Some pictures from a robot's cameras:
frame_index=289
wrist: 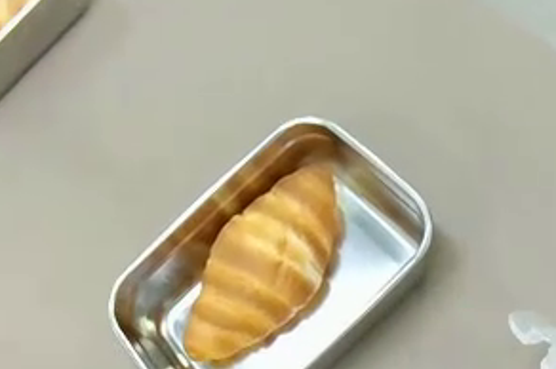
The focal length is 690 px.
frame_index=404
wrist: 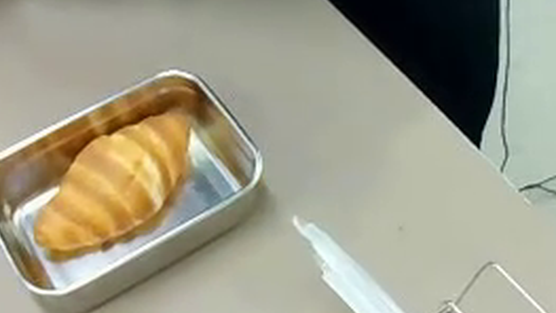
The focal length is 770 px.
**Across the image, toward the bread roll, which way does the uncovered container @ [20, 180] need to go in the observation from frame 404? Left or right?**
Right

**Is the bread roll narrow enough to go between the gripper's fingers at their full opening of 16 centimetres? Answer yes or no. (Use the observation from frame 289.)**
Yes

